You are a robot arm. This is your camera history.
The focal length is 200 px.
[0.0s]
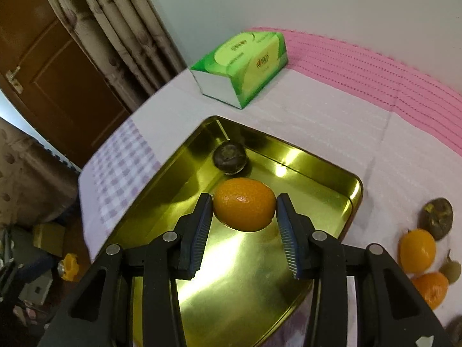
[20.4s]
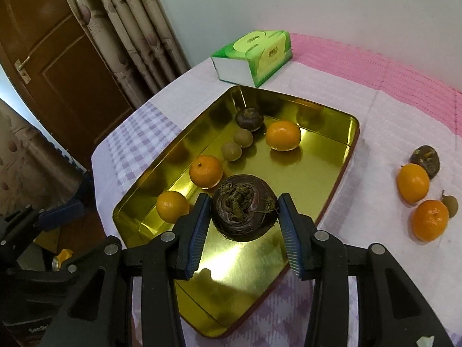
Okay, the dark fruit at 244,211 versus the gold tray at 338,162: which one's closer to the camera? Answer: dark fruit
